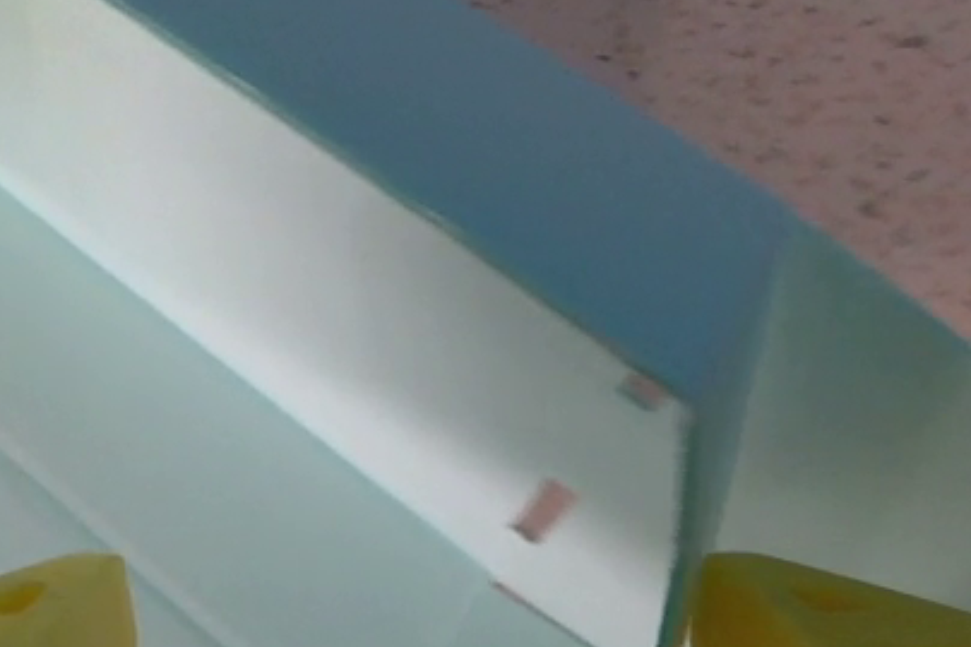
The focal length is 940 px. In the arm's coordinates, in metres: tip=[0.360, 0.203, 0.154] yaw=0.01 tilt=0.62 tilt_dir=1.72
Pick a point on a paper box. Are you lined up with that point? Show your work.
Paper box: at (215, 258)
Going straight down, the gripper lands at: (450, 511)
Offset right in the image ≈ -0.041 m
Offset up in the image ≈ 0.044 m
Image right, in the arm's axes = (cos(yaw), sin(yaw)) = (cos(0.01), sin(0.01)) = (1.000, 0.010)
Image up, in the arm's axes = (-sin(yaw), cos(yaw)) = (-0.010, 1.000)
Move = offset right × image right + offset up × image up = -0.041 × (1.000, 0.010) + 0.044 × (-0.010, 1.000) = (-0.041, 0.044) m
Goal = tip + move = (0.360, 0.203) + (-0.041, 0.044) = (0.319, 0.247) m
Length of the move = √((-0.041)² + 0.044²) = 0.060 m
Lined up (within 0.02 m)? 0.060 ≥ 0.02, so no
